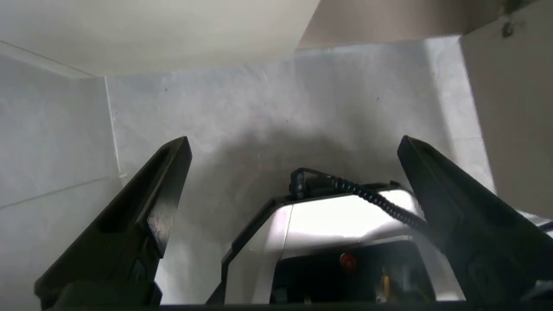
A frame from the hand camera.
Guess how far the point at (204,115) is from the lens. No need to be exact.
0.67 metres
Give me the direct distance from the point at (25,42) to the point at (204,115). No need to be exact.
0.35 metres
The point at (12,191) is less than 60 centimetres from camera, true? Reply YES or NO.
YES
